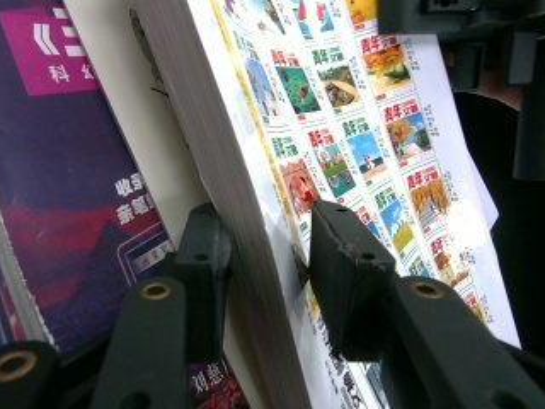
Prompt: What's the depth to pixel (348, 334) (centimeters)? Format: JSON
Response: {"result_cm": 7.8}

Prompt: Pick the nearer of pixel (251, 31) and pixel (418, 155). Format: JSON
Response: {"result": "pixel (251, 31)"}

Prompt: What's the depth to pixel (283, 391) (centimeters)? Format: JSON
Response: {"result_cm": 9.3}

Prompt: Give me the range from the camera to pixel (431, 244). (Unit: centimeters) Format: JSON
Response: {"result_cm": 20.3}

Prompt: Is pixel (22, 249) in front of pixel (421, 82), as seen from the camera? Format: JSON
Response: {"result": true}

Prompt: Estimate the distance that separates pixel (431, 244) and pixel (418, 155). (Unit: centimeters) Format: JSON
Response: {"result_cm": 4.8}

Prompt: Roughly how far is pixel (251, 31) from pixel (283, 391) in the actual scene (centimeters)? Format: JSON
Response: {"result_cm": 10.8}

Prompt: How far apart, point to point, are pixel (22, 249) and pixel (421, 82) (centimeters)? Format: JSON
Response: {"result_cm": 21.4}

